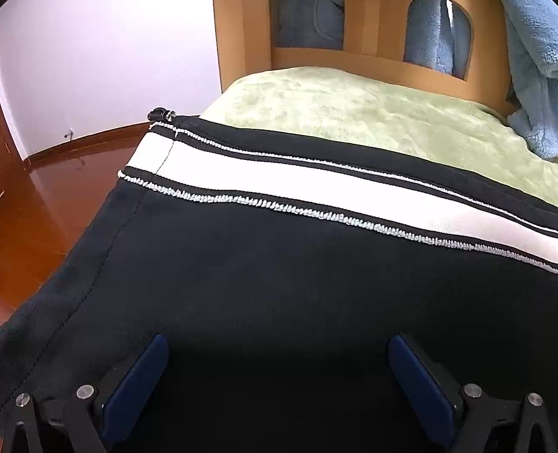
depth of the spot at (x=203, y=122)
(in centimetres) Approximately 18.7 cm.
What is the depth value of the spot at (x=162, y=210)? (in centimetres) Approximately 14.3 cm.
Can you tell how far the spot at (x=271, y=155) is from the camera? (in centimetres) Approximately 18.4 cm.
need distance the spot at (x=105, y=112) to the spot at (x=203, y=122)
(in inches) Approximately 64.3 in.
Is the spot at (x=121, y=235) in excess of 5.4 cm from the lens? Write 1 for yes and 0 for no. 1
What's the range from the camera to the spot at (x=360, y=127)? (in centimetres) Approximately 25.5 cm.
